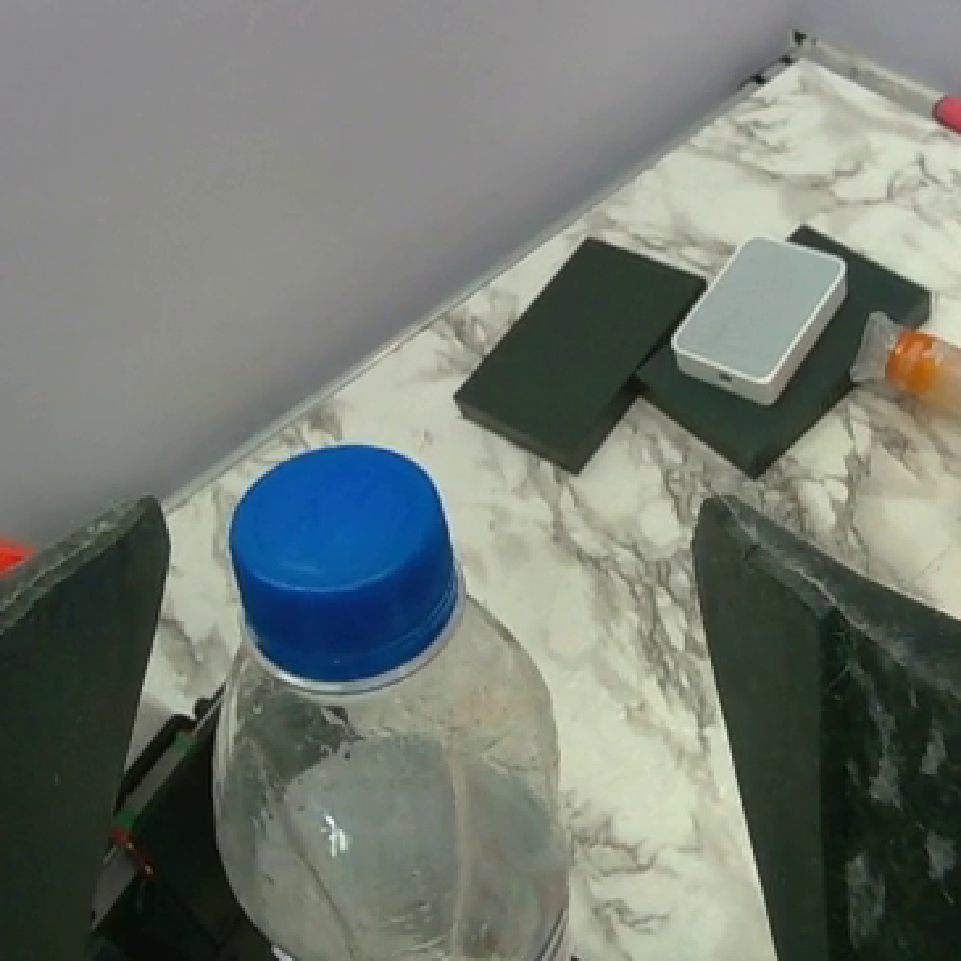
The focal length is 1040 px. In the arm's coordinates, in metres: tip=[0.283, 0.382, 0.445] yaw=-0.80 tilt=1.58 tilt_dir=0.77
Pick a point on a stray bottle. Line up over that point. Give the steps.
Stray bottle: pixel (385, 764)
Going straight down, the gripper lands at: (425, 519)
Offset right in the image ~ -0.017 m
Offset up in the image ~ -0.022 m
Image right, in the arm's axes = (cos(yaw), sin(yaw)) = (cos(-0.80), sin(-0.80)) = (0.697, -0.717)
Image up, in the arm's axes = (-sin(yaw), cos(yaw)) = (0.717, 0.697)
Move = offset right * image right + offset up * image up = -0.017 * (0.697, -0.717) + (-0.022) * (0.717, 0.697) = (-0.028, -0.003) m
Goal = tip + move = (0.283, 0.382) + (-0.028, -0.003) = (0.255, 0.379) m
Distance to move = sqrt((-0.028)**2 + (-0.003)**2) = 0.028 m
Already lined up (within 0.02 m)? 0.028 >= 0.02, so no
